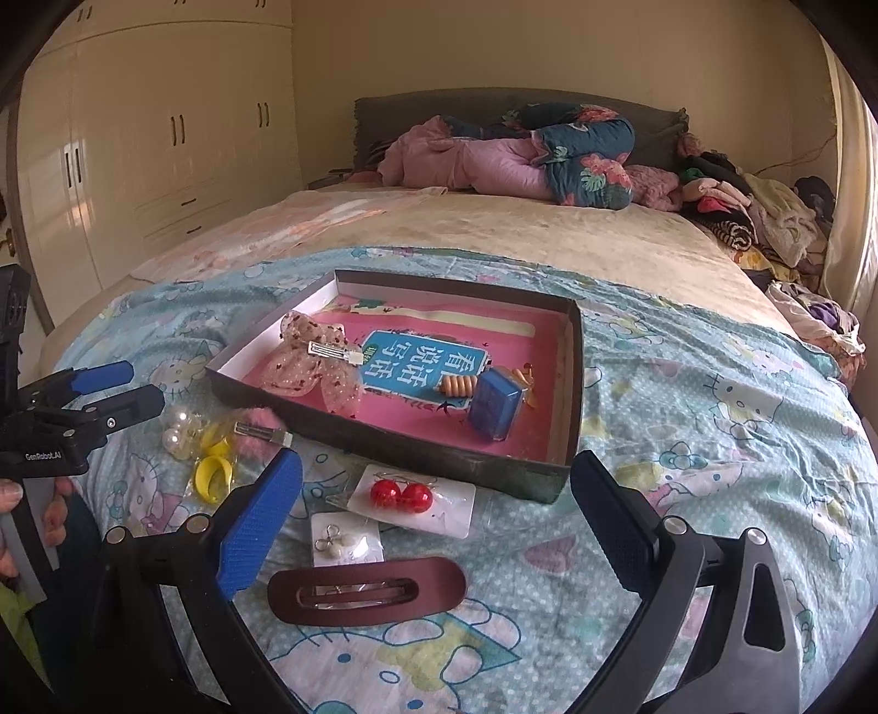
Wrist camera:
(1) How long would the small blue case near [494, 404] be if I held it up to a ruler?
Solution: 0.050 meters
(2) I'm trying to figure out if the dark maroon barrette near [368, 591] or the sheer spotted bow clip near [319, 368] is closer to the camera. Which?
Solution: the dark maroon barrette
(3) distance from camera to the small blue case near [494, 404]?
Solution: 0.218 meters
